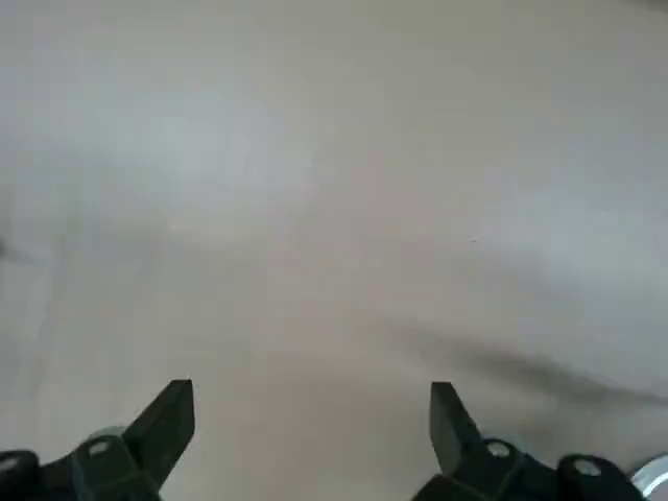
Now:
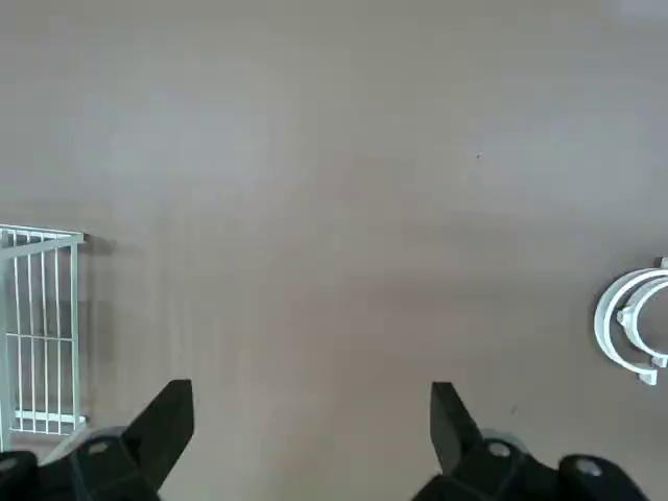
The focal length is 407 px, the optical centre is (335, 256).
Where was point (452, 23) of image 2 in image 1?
[476, 63]
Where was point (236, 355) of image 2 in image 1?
[131, 412]
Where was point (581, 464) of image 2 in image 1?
on the gripper
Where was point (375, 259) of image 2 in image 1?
[320, 336]
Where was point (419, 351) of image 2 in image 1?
[353, 462]
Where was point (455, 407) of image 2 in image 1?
on the gripper
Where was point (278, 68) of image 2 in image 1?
[248, 77]
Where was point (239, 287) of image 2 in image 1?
[150, 331]
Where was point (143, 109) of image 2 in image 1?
[80, 94]
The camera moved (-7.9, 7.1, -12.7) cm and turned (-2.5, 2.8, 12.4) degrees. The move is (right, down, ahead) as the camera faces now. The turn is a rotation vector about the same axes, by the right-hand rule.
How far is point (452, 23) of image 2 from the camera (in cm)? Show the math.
Match in image 1: (476, 63)
Lens distortion: small
With the camera's turn undone = (476, 63) rotated by (2.5, -2.8, -12.4) degrees = (410, 19)
Parallax in x = 410 − 452 = -42 px
Pixels from centre = 410 − 335 = 75 px
Depth = (focal length × move right − pixels from centre × move ahead) ÷ parallax = (407 × (-7.9) − 75 × (-12.7)) ÷ (-42) = (-3215.3 − (-952.5)) ÷ (-42) = -2262.8 ÷ (-42) = 53.9 cm
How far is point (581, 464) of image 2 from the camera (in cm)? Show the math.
Match in image 1: it moves with the camera, so can't triangulate
Depth ≈ 9.0 cm
